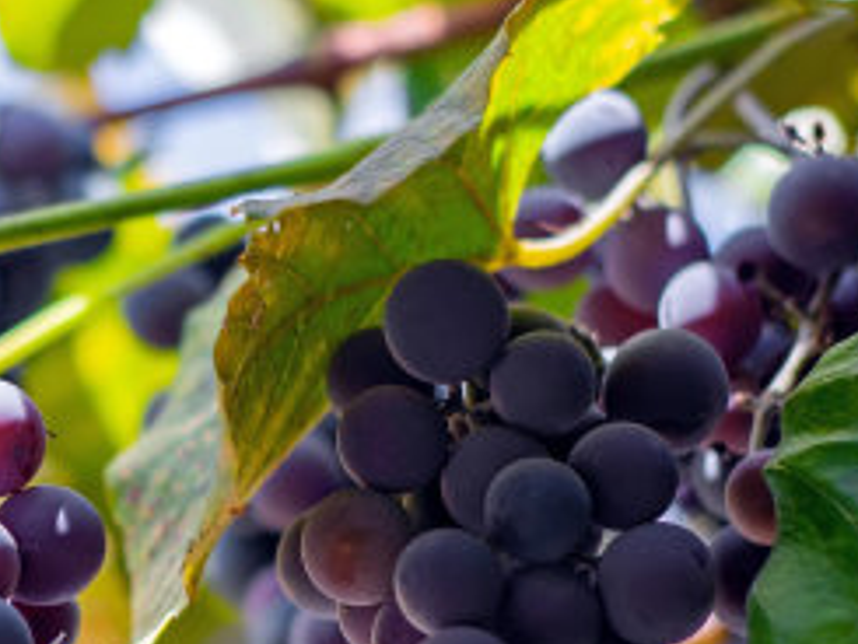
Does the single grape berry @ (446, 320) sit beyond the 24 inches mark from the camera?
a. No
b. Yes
a
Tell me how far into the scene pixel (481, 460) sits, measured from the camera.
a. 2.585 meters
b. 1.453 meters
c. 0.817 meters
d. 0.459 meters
d
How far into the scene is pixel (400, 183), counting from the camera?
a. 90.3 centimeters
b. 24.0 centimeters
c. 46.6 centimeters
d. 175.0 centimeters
c
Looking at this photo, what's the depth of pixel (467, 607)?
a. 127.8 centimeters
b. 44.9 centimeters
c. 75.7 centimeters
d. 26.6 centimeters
b
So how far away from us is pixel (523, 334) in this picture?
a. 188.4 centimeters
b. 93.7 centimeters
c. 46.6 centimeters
c
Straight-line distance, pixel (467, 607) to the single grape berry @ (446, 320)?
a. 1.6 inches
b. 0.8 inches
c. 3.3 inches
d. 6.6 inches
a
